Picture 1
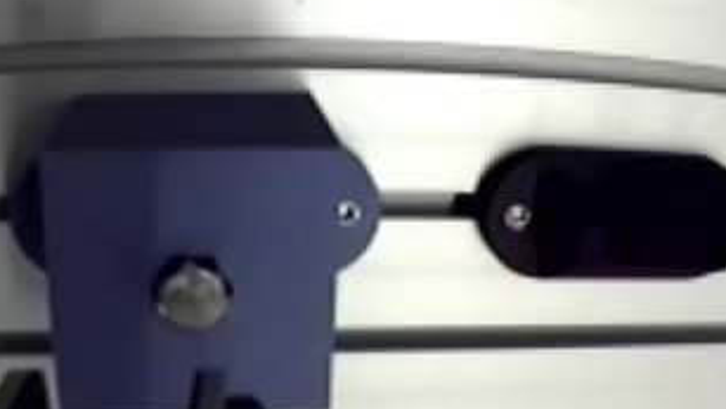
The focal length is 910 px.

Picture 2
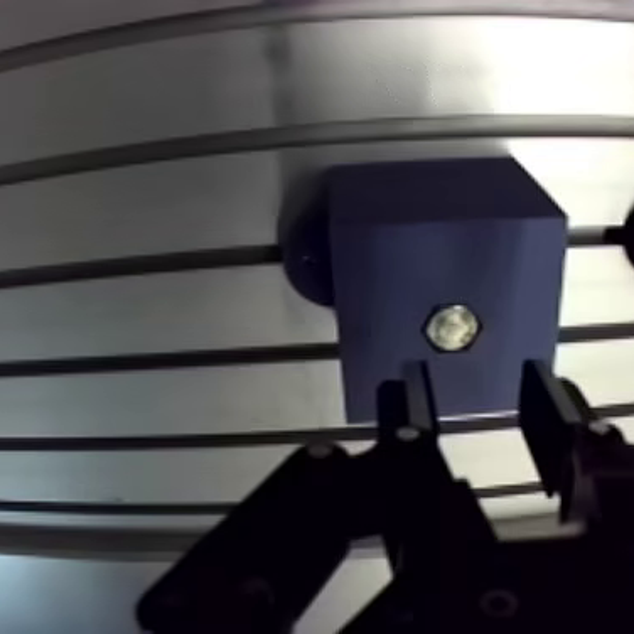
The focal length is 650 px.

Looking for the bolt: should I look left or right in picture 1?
Left
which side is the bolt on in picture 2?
Right
